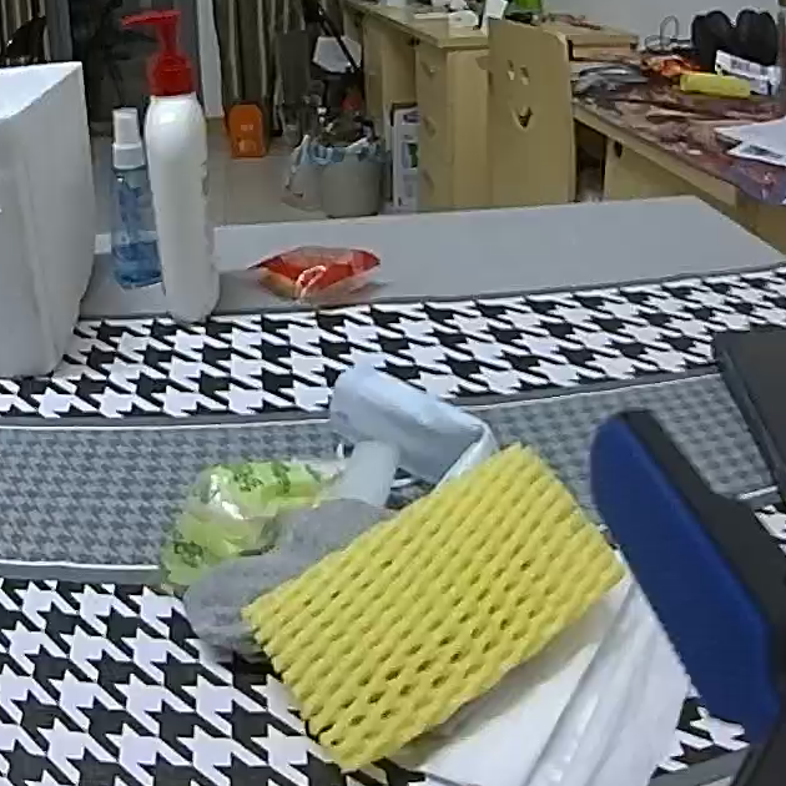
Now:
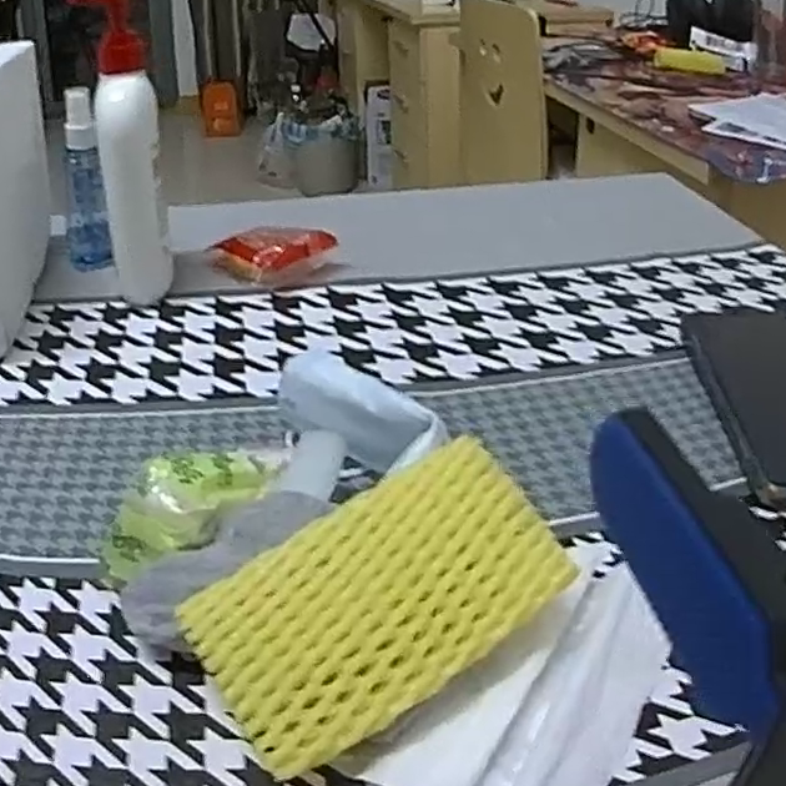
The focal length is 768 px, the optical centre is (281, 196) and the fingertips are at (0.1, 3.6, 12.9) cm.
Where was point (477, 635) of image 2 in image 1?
[532, 631]
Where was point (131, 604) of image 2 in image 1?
[195, 607]
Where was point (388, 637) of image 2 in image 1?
[448, 634]
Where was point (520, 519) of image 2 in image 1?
[571, 522]
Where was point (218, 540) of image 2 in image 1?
[278, 546]
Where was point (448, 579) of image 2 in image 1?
[504, 579]
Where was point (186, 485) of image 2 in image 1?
[246, 493]
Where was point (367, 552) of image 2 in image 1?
[428, 554]
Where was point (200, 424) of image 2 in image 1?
[252, 437]
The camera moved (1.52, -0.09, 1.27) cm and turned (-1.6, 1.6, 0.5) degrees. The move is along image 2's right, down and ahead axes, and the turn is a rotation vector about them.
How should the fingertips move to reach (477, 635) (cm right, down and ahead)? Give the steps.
Match in image 1: (532, 631)
Lens distortion: too large to triangulate
Depth ≈ 19.3 cm
Right of the camera ≈ 5.7 cm
Down from the camera ≈ 12.9 cm
Offset = (right, down, depth) - fingertips = (5.7, 12.9, 19.3) - (0.1, 3.6, 12.9) = (5.6, 9.3, 6.4) cm
Between the fingers? no
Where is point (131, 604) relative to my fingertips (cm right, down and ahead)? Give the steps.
Match in image 1: (195, 607)
Lens distortion: too large to triangulate
Depth ≈ 23.3 cm
Right of the camera ≈ -5.2 cm
Down from the camera ≈ 14.0 cm
Offset = (right, down, depth) - fingertips = (-5.2, 14.0, 23.3) - (0.1, 3.6, 12.9) = (-5.3, 10.4, 10.4) cm
Between the fingers? no
